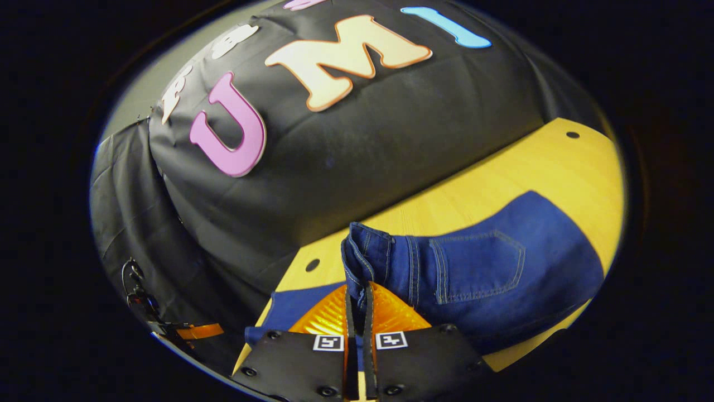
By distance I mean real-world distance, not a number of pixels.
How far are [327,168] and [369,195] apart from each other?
0.141 meters

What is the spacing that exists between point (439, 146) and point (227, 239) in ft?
2.926

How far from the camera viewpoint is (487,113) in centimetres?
31.6

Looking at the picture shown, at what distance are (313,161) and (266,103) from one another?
0.233 m

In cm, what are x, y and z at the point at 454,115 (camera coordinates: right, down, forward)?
(23.9, -25.1, 34.1)

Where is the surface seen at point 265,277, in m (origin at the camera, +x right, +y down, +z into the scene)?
(-0.470, 0.414, 0.748)

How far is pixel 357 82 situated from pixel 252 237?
0.686m

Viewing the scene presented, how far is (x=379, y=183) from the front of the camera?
46.5 cm

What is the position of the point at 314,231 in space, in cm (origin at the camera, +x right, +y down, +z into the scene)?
(-14.3, 10.0, 56.8)

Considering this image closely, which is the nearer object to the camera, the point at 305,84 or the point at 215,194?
the point at 305,84

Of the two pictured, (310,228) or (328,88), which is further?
(310,228)

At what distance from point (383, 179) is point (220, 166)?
1.691ft

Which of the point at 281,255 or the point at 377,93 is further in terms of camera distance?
the point at 281,255

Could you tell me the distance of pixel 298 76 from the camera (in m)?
0.317

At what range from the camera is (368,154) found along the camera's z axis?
42.1 cm

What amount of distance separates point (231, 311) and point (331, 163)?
91.1cm

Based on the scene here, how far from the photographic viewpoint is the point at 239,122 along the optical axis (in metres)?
0.357

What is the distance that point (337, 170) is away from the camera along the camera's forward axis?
1.486 ft

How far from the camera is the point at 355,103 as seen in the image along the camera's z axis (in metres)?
0.352

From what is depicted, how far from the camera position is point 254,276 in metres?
0.741

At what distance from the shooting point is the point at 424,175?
0.442m
